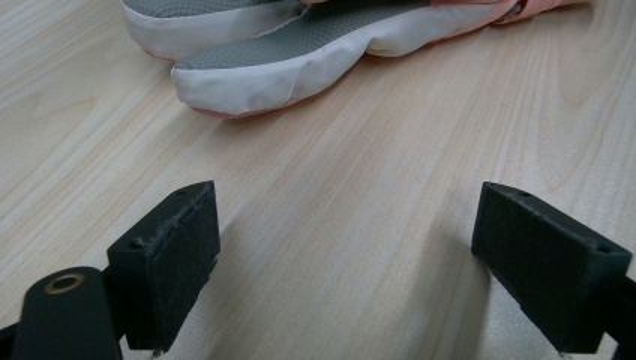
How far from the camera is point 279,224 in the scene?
107mm

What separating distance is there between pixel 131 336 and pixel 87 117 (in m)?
0.101

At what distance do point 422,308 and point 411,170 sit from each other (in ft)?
0.152

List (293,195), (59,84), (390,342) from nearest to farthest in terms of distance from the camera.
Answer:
1. (390,342)
2. (293,195)
3. (59,84)

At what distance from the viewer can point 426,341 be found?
9.1 centimetres

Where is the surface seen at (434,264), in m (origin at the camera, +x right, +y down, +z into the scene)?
(0.036, 0.026, 0.101)

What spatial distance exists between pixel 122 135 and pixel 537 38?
0.184 metres

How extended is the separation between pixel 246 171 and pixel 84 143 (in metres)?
0.063

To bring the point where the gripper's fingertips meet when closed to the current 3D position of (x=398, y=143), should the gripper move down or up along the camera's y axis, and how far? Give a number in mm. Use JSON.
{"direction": "up", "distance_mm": 21}

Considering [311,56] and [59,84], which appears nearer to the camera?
[311,56]

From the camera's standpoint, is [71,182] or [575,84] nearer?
[71,182]

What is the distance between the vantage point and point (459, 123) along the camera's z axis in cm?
12.6

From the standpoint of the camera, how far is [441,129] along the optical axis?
0.125 m

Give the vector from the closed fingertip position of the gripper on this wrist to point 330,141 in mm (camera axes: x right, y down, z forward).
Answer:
(-5, -22, 9)

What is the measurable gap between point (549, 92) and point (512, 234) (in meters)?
0.093

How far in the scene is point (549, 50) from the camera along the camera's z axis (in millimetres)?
146

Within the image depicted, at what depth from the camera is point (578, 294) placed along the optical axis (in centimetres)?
5.7

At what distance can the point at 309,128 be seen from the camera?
12.5 centimetres

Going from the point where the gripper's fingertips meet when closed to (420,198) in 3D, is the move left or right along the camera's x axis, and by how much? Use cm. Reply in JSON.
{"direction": "right", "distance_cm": 2.5}

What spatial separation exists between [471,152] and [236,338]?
10.1 centimetres

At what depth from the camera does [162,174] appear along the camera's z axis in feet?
0.378

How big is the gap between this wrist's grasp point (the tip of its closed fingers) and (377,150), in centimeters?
2.3

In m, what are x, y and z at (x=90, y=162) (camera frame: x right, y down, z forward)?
(-0.083, -0.006, 0.118)

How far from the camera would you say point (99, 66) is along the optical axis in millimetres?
140

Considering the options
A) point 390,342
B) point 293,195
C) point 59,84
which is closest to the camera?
point 390,342

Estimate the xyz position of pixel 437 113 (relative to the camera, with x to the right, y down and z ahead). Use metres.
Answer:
(0.047, -0.027, 0.128)

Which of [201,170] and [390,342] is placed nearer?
[390,342]
